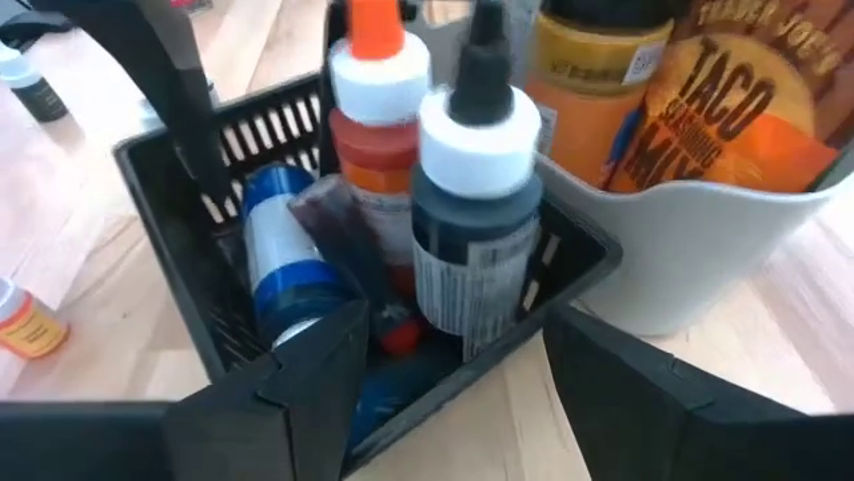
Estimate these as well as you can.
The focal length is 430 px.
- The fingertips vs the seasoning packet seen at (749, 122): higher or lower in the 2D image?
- In the 2D image, the fingertips appear lower than the seasoning packet seen at (749, 122).
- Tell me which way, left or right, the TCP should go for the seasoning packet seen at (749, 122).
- Hmm, right.
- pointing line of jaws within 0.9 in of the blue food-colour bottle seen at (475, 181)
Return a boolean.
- False
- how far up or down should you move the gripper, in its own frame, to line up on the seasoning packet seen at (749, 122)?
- Shift 4.5 cm up.
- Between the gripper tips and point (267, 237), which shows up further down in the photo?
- In the photo, the gripper tips appear further down.
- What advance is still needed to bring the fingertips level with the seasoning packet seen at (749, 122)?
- Approximately 3.2 cm.
